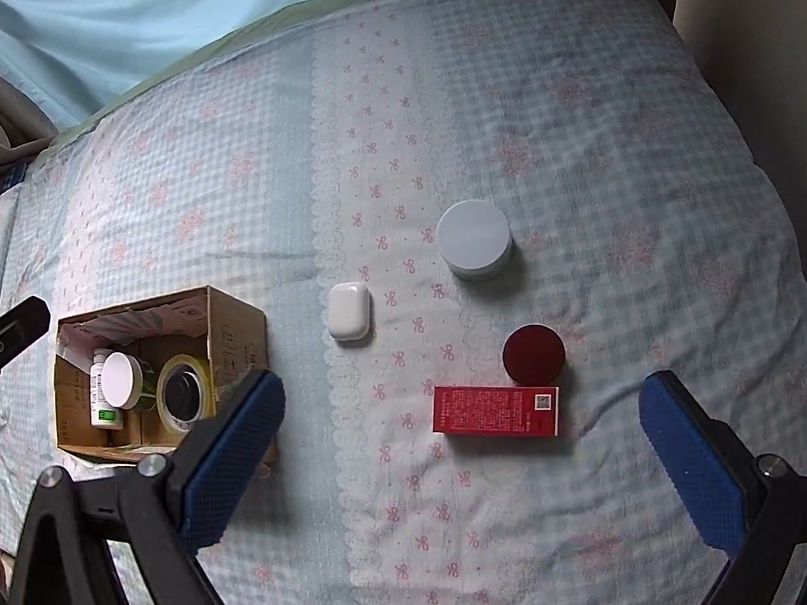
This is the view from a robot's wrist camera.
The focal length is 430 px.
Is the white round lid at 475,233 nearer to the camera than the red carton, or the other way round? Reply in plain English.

The red carton is nearer the lens.

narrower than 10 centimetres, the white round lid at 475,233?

Yes.

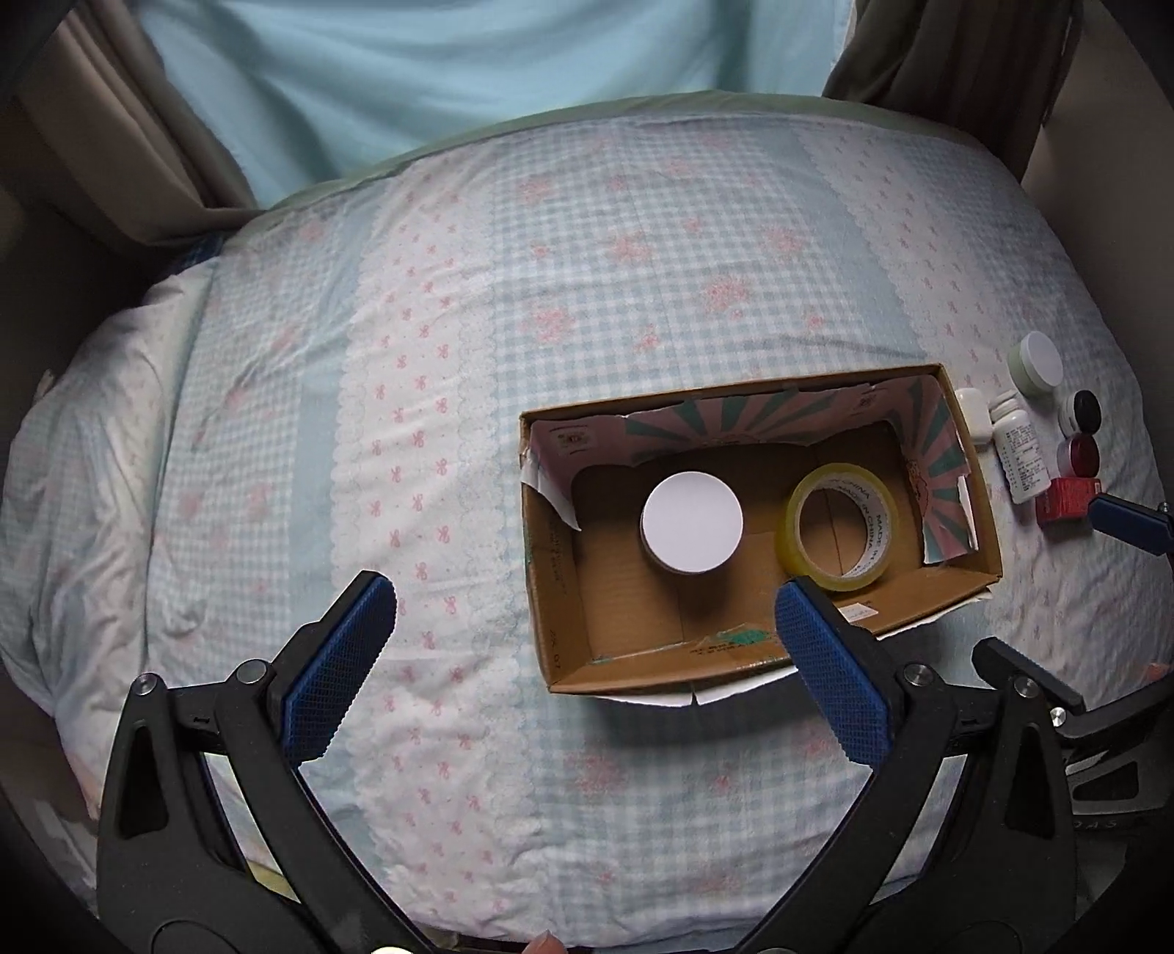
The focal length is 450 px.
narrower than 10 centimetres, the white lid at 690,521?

Yes.

